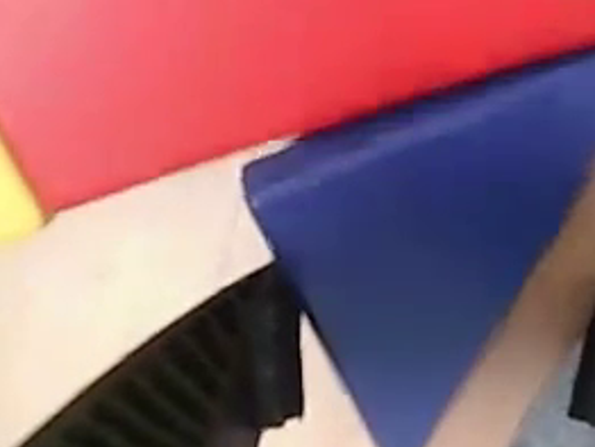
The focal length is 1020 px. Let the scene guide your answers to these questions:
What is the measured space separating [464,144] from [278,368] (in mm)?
32

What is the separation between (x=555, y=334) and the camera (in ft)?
0.407

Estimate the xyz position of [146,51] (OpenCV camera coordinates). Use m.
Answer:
(-0.016, -0.019, 0.112)

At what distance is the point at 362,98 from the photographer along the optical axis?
0.366 ft

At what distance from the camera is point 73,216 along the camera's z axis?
131mm

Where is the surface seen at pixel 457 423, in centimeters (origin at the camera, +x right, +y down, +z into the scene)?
(2.1, 2.6, 13.2)

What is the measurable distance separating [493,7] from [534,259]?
0.031m

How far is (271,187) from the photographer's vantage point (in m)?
0.112

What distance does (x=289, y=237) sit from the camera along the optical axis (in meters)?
0.114

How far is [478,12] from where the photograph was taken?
105 mm

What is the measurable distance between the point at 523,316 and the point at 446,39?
0.036 metres

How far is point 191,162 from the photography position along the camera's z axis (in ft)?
0.389

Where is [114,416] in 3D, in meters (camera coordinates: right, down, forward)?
(-0.017, 0.018, 0.100)

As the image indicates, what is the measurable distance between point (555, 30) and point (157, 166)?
0.047 metres

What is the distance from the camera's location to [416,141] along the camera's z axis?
4.24 inches

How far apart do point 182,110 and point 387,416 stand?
1.84 inches

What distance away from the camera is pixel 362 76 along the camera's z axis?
11.0 centimetres

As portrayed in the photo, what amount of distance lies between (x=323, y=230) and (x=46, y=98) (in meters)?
0.034
